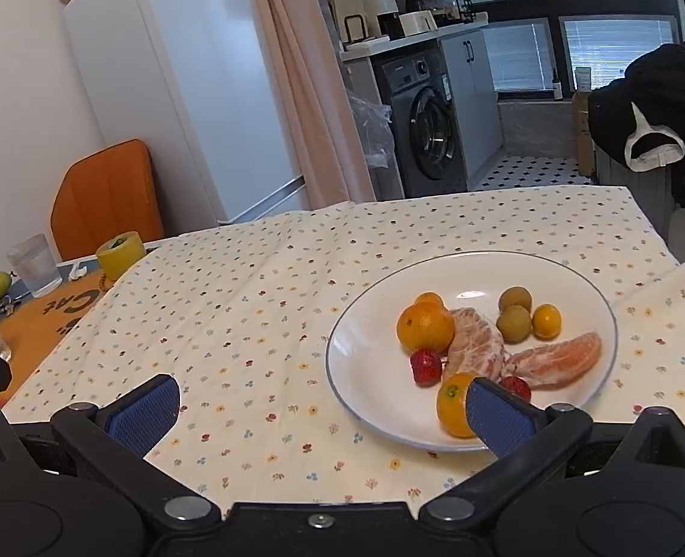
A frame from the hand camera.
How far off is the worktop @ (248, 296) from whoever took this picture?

19 inches

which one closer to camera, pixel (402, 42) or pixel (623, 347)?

pixel (623, 347)

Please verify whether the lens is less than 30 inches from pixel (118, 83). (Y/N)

N

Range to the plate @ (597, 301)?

11 inches

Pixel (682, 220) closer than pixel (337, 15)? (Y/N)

Y

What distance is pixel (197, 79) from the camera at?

41 inches

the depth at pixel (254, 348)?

16 inches

